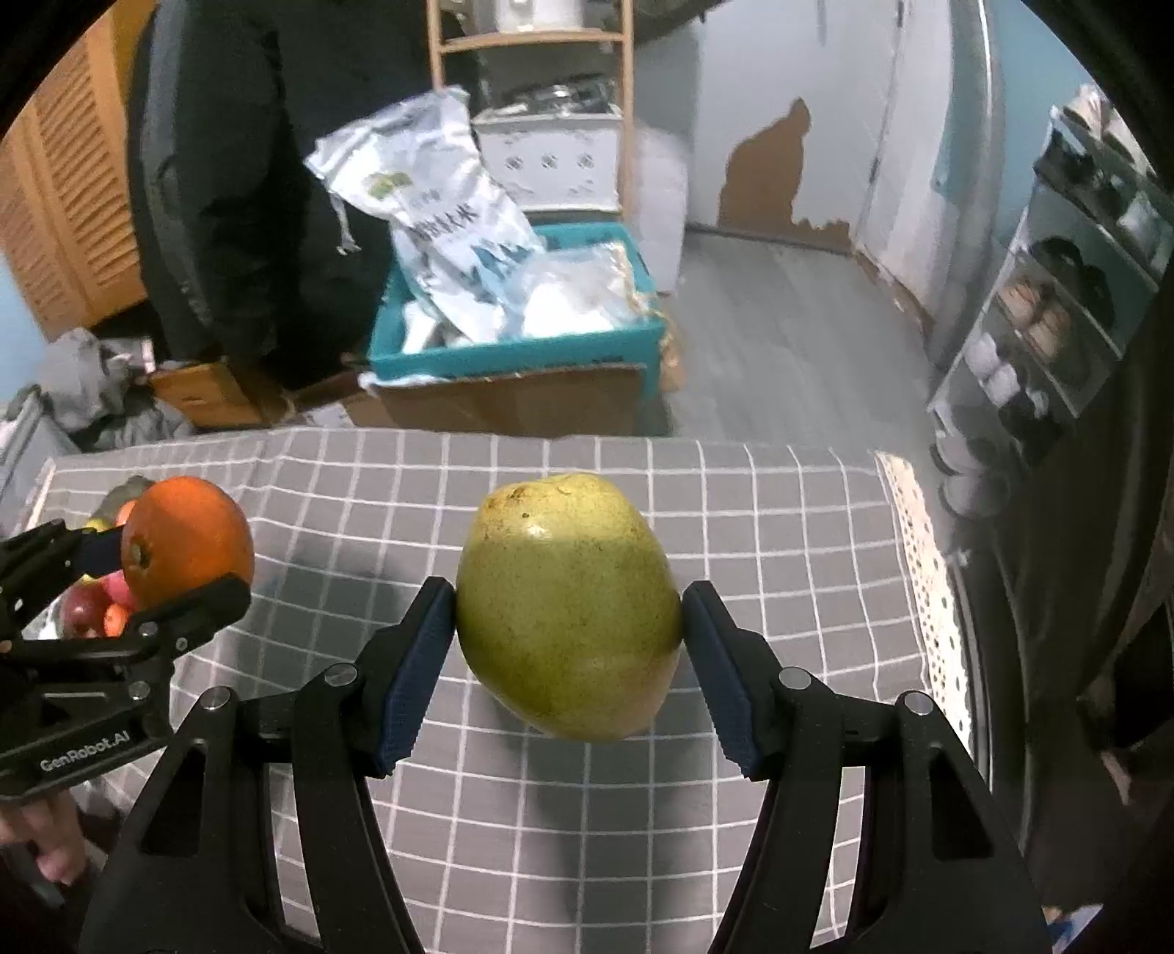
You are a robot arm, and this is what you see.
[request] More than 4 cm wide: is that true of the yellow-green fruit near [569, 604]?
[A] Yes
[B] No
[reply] [A]
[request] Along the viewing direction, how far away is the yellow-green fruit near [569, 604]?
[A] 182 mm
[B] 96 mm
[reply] [B]
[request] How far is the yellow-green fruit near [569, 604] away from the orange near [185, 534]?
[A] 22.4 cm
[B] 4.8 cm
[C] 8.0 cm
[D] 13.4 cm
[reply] [D]
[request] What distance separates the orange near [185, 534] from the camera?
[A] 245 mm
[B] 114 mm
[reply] [B]
